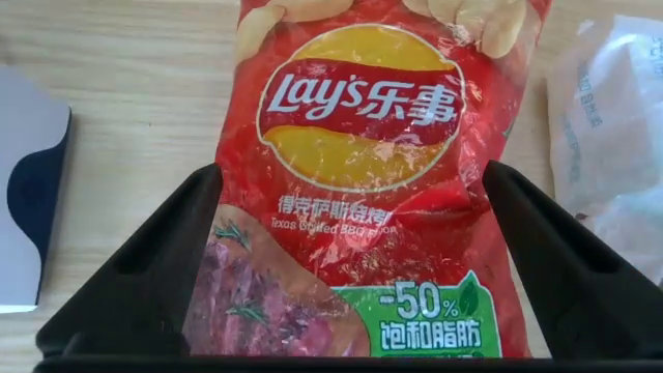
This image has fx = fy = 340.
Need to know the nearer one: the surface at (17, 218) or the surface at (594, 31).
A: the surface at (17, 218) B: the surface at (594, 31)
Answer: A
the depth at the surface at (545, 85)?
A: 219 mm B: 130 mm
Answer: A
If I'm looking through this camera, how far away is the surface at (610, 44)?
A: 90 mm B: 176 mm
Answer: B
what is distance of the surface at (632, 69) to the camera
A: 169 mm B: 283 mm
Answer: A
